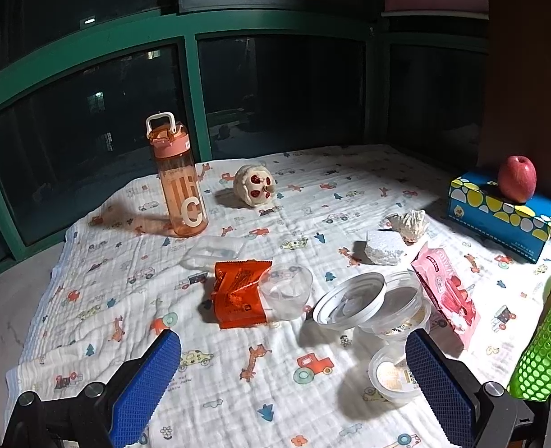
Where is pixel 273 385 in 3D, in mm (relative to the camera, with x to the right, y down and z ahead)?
(-4, 166, 252)

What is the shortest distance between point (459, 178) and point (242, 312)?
1.575 feet

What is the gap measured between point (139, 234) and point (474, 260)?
655 millimetres

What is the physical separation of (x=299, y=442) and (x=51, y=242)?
0.761 metres

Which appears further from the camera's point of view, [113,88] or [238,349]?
[113,88]

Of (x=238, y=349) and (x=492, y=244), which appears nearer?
(x=238, y=349)

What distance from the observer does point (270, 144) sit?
0.817m

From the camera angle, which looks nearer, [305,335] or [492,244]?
[305,335]

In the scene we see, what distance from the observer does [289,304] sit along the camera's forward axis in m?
0.352

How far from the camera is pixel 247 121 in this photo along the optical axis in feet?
2.461

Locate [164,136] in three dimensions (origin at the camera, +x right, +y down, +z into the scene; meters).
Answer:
(-0.186, -0.149, 0.424)

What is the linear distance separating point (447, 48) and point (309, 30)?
0.416 m

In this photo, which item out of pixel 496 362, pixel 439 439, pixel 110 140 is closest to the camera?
pixel 439 439

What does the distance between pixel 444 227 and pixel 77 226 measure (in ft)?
2.801

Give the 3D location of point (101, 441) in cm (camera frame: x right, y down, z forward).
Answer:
(-4.4, 5.1, 4.2)

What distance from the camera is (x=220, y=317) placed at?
0.326m

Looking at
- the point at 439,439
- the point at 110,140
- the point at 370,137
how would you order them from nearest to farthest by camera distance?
the point at 439,439 < the point at 110,140 < the point at 370,137

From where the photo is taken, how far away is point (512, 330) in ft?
0.797

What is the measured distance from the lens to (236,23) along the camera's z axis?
0.577 m

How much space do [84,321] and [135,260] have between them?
0.158m

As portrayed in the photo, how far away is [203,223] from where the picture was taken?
0.531 meters

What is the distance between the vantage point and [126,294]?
395mm

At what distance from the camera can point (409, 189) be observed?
62.6cm
